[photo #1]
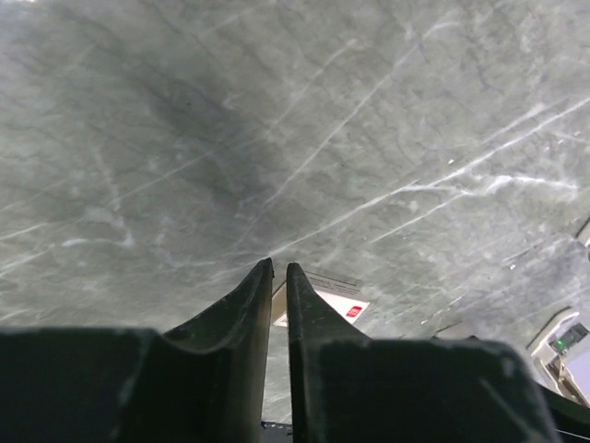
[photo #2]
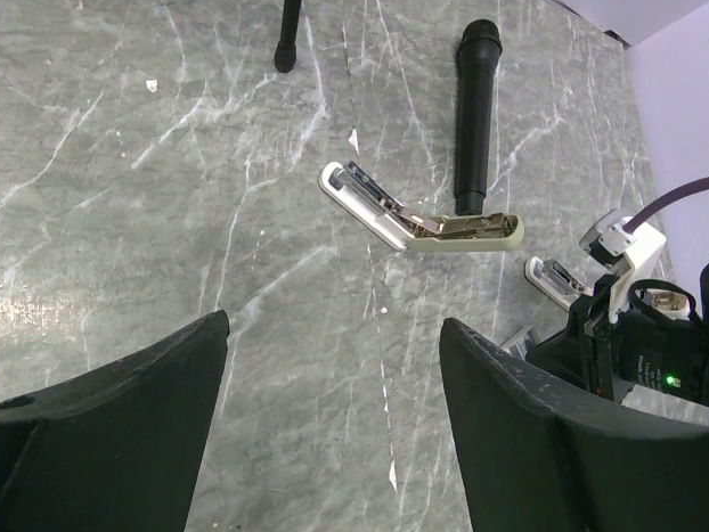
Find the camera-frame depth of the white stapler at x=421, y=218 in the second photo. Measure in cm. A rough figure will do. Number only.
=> 39
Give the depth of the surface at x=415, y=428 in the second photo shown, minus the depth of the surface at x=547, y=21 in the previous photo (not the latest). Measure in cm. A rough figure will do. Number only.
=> 25
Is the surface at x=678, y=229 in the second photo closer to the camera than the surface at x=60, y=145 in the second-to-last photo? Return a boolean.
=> False
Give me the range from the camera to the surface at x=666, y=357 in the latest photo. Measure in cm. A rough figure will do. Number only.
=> 33
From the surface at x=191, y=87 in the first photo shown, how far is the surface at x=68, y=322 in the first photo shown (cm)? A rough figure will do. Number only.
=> 12
